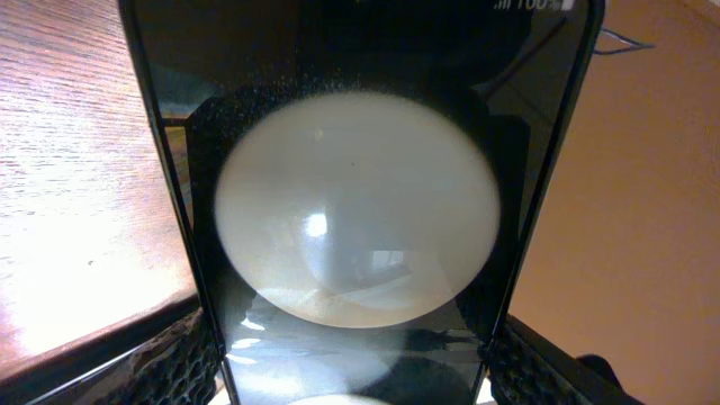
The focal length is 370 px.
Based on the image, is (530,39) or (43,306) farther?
(43,306)

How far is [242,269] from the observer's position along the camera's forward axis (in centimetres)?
8.4

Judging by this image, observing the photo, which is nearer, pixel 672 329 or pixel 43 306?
pixel 43 306

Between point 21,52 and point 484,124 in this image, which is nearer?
point 484,124

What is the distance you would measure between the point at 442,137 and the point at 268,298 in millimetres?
56

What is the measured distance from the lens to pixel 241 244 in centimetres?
8.0

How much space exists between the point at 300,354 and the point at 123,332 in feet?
0.964

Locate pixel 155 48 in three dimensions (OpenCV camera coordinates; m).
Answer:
(-0.035, -0.027, 0.063)

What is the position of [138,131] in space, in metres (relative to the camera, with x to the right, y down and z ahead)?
(-0.102, -0.033, 0.167)

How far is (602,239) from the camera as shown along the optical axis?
76.8cm

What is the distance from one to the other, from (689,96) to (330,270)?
927 mm

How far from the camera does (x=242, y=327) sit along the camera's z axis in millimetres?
95

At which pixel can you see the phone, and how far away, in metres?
(354,214), 0.076 metres

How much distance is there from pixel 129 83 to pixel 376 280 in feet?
0.433

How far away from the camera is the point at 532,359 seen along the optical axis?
0.247 feet

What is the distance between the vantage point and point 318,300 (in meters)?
0.088

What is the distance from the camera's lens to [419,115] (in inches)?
2.68

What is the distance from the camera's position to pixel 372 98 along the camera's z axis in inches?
2.63
